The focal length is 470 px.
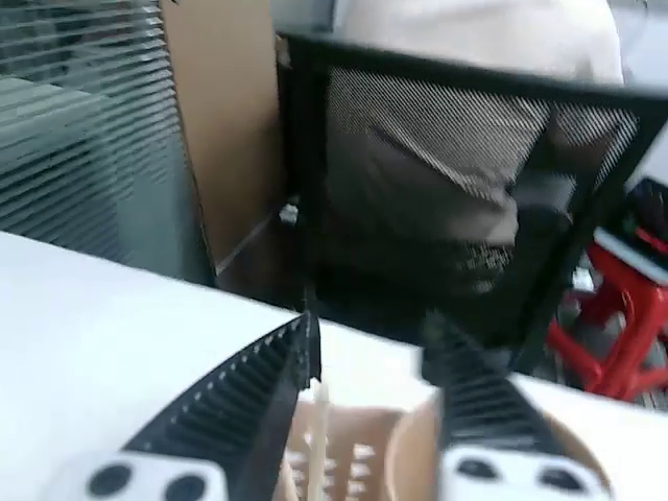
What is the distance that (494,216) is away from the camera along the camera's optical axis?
2.212 ft

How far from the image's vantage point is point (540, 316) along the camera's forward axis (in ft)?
2.339

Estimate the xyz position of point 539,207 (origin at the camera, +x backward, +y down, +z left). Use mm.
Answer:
(-643, -60, -267)

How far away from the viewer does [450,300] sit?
2.509 feet

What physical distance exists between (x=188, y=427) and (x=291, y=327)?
4.2 centimetres

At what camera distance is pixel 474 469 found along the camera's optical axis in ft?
0.250

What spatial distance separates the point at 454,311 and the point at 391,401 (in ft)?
1.312

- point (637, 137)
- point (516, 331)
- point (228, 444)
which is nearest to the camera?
point (228, 444)

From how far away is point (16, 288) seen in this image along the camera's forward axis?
47.2 cm

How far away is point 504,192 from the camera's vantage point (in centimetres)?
64.9

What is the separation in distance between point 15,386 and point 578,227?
2.116ft

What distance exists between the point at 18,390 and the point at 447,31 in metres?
0.609

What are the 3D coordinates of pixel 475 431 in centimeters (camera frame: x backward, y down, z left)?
(-8.6, 3.3, -2.4)

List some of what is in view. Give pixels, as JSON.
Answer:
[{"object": "paper cups", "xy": [413, 470]}]

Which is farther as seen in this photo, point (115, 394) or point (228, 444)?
point (115, 394)

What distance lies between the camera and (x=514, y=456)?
0.079m

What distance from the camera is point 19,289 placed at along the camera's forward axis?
0.471 m

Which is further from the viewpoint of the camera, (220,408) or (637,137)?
(637,137)
